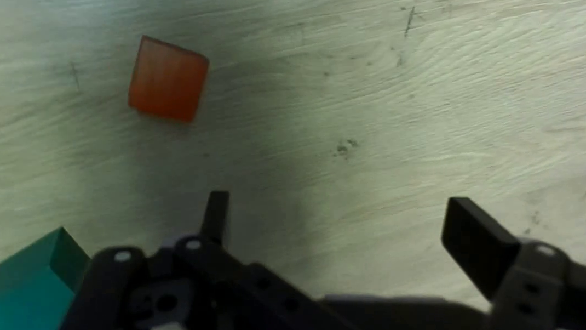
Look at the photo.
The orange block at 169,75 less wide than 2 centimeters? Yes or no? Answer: no
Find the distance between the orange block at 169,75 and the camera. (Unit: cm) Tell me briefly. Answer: About 22.2 centimeters.
